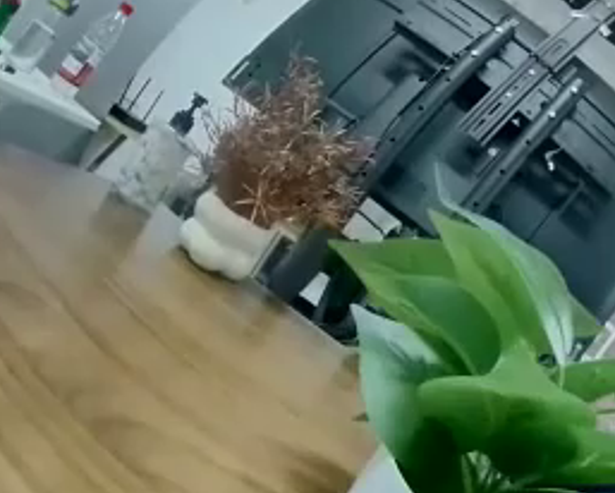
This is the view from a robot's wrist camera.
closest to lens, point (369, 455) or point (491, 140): point (369, 455)
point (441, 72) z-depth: 799 mm
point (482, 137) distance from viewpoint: 767 mm
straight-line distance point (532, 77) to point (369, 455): 896 mm
